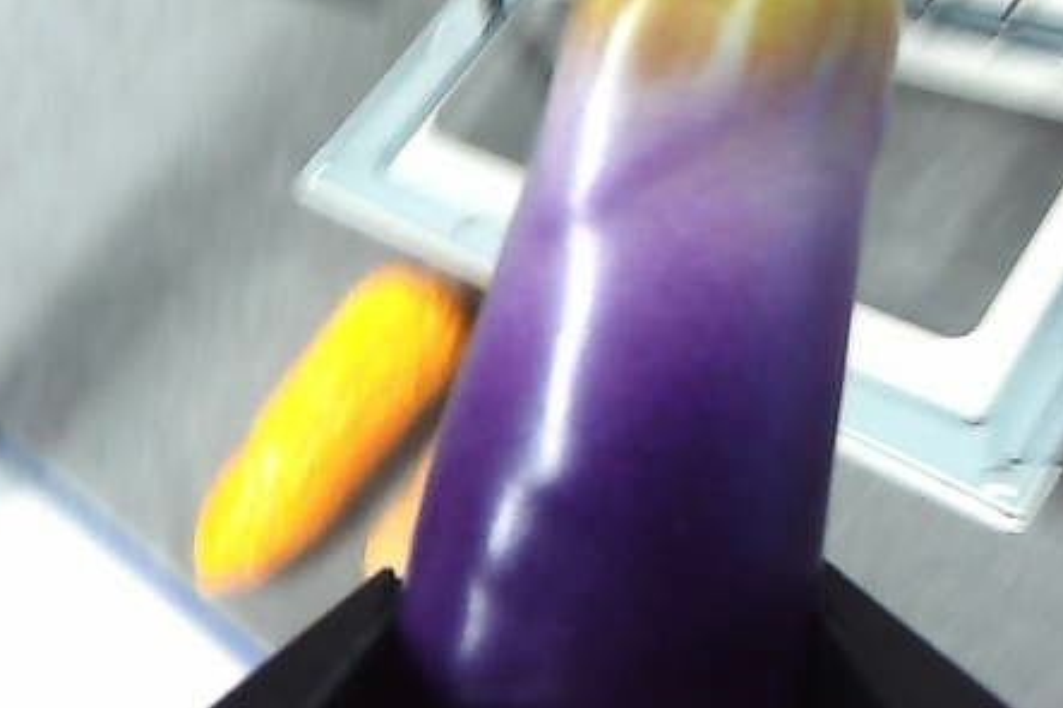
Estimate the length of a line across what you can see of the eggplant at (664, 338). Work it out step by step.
Actual size ≈ 3.5 cm
Opposite edges: (480, 315), (845, 362)
Apparent size = sqrt((845 - 480)^2 + (362 - 315)^2) = 368 px
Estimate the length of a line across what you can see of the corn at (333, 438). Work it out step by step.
Actual size ≈ 4.8 cm
Opposite edges: (271, 392), (379, 472)
Apparent size = sqrt((379 - 271)^2 + (472 - 392)^2) = 134 px
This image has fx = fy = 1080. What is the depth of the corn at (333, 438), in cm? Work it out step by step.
Distance = focal length * actual size / apparent size = 1080 * 4.8 / 134 = 38.7 cm
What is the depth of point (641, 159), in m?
0.10
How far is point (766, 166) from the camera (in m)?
0.10
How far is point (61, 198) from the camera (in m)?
0.55
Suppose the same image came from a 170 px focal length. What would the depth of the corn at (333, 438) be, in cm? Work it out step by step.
Distance = focal length * actual size / apparent size = 170 * 4.8 / 134 = 6.1 cm
